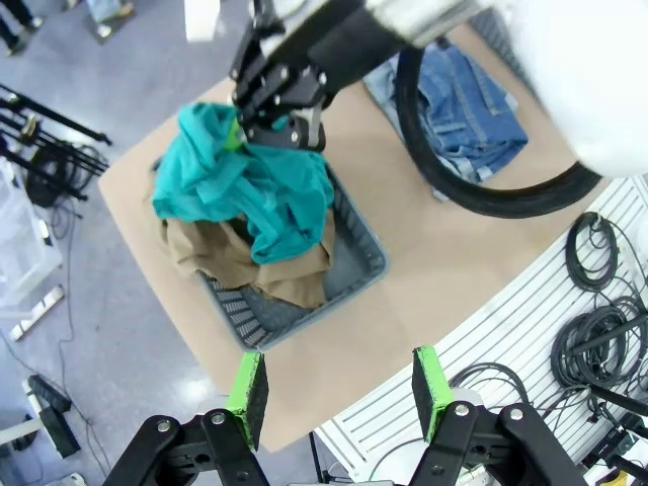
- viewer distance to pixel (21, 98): 87 cm
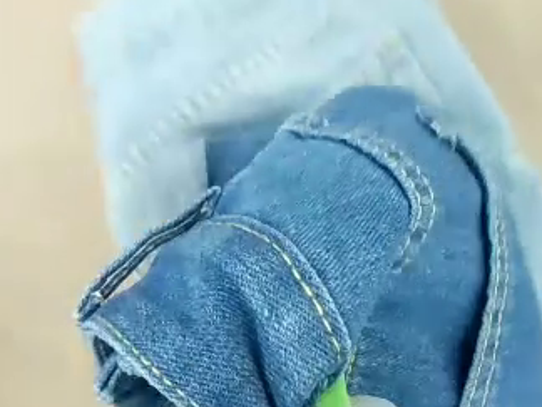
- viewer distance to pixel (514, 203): 29 cm
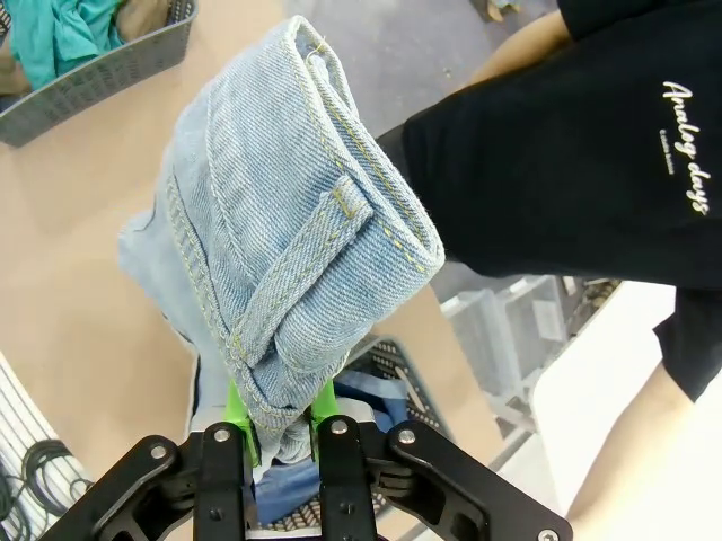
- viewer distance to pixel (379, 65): 154 cm
